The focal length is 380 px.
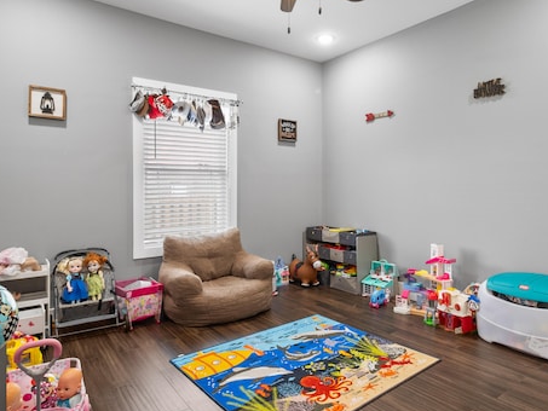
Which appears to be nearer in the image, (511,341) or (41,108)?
(511,341)

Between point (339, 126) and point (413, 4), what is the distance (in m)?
1.81

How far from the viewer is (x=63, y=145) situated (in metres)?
3.50

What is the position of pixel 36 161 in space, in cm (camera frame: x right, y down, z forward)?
(-207, -39, 339)

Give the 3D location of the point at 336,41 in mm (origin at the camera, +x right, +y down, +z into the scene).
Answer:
(768, -1990, 4461)

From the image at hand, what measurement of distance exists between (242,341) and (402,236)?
7.28 ft

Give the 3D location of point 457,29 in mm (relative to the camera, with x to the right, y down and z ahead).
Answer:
(1835, -1754, 3601)

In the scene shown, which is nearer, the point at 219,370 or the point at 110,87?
the point at 219,370

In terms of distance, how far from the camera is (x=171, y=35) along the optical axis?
4017 millimetres

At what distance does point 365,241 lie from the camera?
4.41 m

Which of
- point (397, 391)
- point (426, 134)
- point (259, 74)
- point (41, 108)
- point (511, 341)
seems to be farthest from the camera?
point (259, 74)

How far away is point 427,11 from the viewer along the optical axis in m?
3.66

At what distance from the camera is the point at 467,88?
3.57 m

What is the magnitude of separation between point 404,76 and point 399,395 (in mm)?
3293

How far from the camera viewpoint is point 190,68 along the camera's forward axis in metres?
4.16

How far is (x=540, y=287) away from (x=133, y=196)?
3616 mm

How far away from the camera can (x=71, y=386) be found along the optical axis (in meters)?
1.87

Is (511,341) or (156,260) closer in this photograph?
(511,341)

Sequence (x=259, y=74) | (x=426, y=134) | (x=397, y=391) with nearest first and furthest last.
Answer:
(x=397, y=391) → (x=426, y=134) → (x=259, y=74)

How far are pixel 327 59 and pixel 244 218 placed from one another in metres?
2.50

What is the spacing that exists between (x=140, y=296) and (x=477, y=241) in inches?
125

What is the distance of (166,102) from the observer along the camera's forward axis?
12.8 ft

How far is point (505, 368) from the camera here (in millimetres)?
2558
